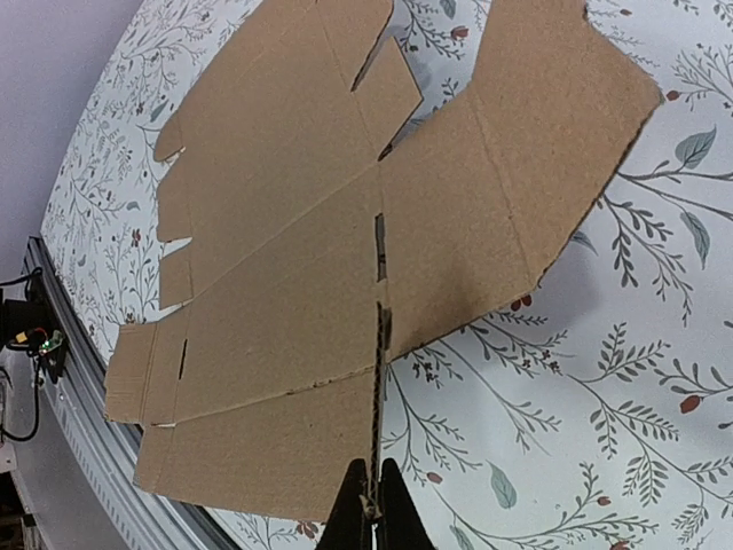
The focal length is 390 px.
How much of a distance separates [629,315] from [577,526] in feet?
0.343

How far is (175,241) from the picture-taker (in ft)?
0.948

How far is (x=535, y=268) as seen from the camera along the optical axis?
94mm

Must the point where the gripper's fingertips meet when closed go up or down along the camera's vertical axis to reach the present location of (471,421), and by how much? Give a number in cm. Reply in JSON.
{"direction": "down", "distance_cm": 1.9}

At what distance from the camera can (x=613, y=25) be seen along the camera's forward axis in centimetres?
16.1

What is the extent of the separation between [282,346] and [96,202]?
1.237 feet

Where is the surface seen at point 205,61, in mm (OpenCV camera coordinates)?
(-158, -205, 319)

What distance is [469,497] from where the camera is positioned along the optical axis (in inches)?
6.65

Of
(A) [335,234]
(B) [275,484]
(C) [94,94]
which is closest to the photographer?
(B) [275,484]

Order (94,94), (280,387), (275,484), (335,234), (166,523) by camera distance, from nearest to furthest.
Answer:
(275,484), (280,387), (335,234), (166,523), (94,94)

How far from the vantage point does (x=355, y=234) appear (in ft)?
0.544

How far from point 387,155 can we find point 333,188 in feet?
0.112

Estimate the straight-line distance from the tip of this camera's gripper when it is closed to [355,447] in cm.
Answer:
2.0

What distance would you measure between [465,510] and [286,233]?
6.78 inches

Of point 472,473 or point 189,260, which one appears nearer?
point 472,473

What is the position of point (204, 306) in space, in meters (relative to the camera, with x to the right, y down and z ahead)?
(-0.107, 0.022, 0.240)

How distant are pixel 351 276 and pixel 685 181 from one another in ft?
0.545

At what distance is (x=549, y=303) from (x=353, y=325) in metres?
0.093

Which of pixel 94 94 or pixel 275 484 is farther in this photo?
pixel 94 94

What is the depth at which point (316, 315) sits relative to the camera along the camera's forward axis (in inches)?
6.28

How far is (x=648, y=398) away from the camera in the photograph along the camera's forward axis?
0.139 meters

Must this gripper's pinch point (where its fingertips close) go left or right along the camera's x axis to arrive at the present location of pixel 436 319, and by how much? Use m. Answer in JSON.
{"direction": "right", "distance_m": 0.019}

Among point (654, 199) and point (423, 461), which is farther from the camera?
point (423, 461)

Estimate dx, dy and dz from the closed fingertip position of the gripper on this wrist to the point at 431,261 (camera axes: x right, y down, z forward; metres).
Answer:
(0.019, -0.056, 0.034)

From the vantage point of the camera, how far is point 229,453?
159 millimetres

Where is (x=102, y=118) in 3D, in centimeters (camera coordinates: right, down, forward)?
(-36.4, -21.1, 42.2)

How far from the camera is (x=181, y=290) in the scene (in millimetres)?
269
